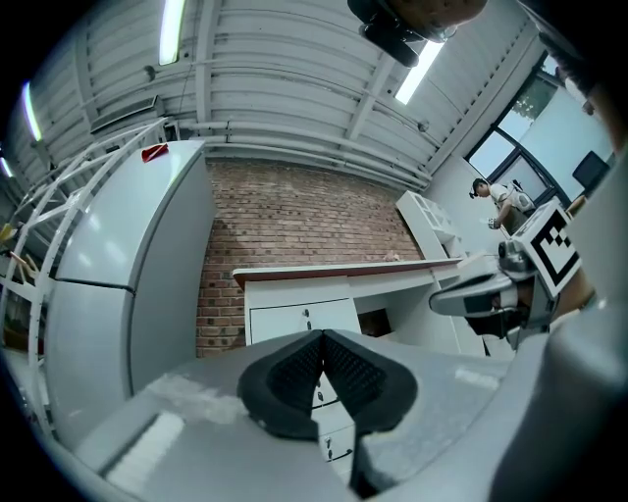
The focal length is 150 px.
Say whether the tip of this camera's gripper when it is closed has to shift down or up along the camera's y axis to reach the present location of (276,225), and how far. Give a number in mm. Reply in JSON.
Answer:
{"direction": "up", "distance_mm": 298}

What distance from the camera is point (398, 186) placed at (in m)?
2.403

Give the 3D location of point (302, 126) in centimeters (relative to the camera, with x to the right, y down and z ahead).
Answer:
(-22.1, -176.1, 164.4)

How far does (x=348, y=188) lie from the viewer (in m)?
1.806

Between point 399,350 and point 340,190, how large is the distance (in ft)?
6.179

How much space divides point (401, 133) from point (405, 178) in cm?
78.0

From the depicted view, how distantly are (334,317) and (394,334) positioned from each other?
719 mm

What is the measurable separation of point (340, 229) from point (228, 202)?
1070 mm

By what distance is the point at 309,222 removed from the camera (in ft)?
4.319

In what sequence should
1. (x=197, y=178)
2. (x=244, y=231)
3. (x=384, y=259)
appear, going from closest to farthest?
(x=197, y=178), (x=244, y=231), (x=384, y=259)

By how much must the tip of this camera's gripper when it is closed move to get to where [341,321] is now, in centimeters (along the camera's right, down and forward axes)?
(6.1, 14.3, 30.8)

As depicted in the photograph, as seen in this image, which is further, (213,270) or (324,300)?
(213,270)

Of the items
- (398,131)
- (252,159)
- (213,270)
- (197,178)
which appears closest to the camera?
(197,178)

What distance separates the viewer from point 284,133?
1469mm

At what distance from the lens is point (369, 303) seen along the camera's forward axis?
92.8 cm

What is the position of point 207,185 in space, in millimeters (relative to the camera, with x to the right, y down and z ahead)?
(-721, -452, 775)

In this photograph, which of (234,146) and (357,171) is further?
(357,171)

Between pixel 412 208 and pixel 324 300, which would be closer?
pixel 324 300

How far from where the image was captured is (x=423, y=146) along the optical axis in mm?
2029

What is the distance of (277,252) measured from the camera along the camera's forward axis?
107.5 centimetres

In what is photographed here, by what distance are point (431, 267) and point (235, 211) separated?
1.443 m

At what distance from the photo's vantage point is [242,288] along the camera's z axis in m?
0.440

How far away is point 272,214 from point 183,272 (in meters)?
0.846

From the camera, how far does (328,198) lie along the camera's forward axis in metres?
1.573

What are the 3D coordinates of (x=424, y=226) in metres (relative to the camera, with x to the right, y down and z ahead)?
(1.242, -0.336, 1.516)

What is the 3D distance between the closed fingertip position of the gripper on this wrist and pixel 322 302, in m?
0.334

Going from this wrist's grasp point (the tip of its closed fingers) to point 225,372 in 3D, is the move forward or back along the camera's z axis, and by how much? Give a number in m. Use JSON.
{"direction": "back", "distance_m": 0.067}
